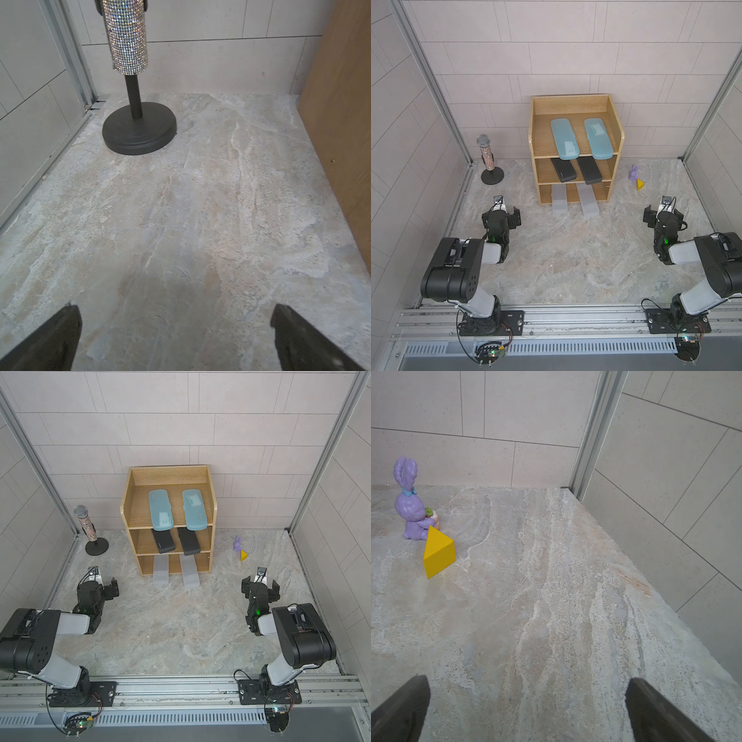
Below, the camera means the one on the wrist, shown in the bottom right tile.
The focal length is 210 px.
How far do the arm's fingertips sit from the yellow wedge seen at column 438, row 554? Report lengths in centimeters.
17.8 centimeters.
